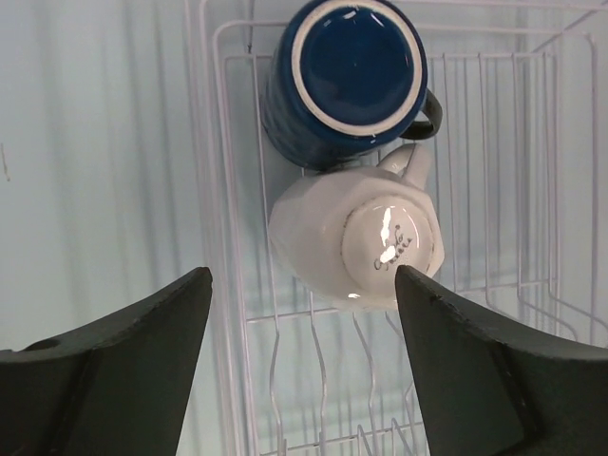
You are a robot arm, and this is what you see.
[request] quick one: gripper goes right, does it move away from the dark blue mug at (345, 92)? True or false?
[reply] False.
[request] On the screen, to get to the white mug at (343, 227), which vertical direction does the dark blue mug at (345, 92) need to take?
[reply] Down.
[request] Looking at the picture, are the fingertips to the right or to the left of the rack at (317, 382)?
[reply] Left.
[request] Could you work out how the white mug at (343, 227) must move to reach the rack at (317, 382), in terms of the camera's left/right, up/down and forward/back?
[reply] 0.7 cm to the left, then 12.8 cm down, then 14.7 cm forward.
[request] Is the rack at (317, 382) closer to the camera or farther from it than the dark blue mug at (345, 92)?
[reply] Farther.
